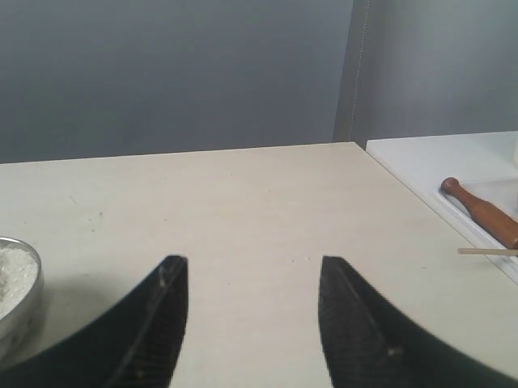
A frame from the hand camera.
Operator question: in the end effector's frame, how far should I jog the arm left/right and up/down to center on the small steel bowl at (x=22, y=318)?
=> left by 177 millimetres; down by 136 millimetres
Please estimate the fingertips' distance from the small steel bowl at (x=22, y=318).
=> 269 millimetres
